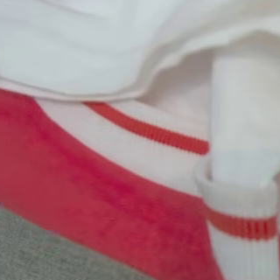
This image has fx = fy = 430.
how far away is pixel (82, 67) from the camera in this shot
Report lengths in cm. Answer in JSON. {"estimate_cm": 14.2}
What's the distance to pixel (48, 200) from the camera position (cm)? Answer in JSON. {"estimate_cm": 15.4}
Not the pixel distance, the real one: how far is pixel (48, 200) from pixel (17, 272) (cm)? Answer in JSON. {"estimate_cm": 4.9}
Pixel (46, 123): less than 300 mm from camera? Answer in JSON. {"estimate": true}
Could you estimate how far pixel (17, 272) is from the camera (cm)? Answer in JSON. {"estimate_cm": 18.4}
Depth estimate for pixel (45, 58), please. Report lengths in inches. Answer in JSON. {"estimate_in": 5.8}
